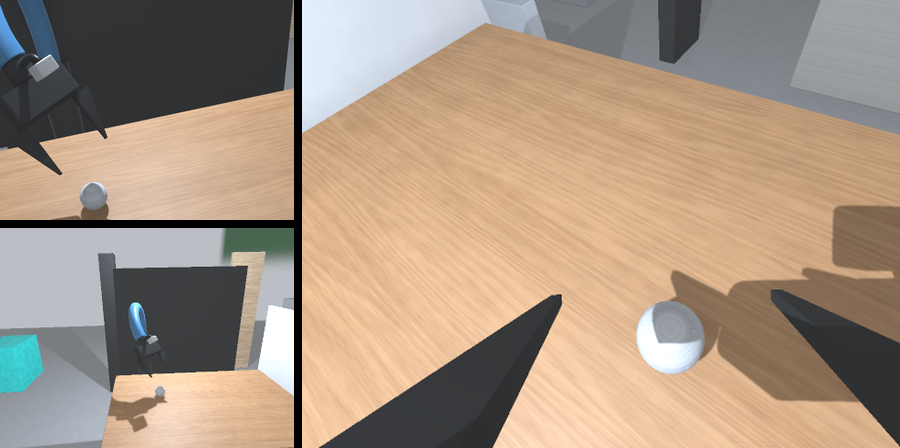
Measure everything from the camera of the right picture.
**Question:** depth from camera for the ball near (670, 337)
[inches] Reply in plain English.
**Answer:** The ball near (670, 337) sits 7.4 inches from the camera.

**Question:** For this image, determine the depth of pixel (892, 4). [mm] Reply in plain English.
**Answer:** Pixel (892, 4) sits 983 millimetres from the camera.

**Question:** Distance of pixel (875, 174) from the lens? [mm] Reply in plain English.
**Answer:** Pixel (875, 174) appears at a camera distance of 265 millimetres.

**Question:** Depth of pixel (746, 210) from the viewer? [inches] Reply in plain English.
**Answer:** Looking through the camera, pixel (746, 210) is about 10.7 inches away.

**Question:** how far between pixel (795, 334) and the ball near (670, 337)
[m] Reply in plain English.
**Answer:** The estimated distance from the ball near (670, 337) to pixel (795, 334) is 0.105 metres.

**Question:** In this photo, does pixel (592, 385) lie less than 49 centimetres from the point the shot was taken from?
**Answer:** yep

